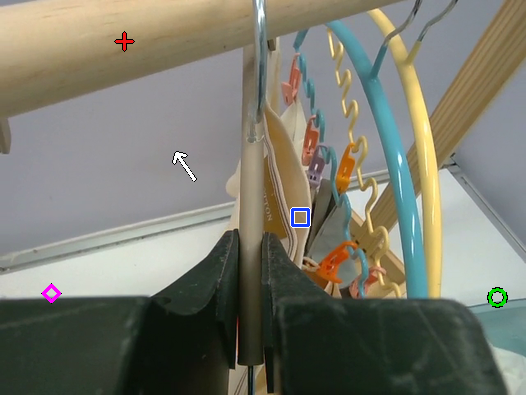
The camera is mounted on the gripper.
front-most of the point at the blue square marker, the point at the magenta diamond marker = the point at the blue square marker
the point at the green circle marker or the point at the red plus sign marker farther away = the point at the green circle marker
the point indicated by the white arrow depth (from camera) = 58.6 cm
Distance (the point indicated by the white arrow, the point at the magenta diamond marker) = 36.0 cm
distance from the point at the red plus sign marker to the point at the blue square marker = 13.8 cm
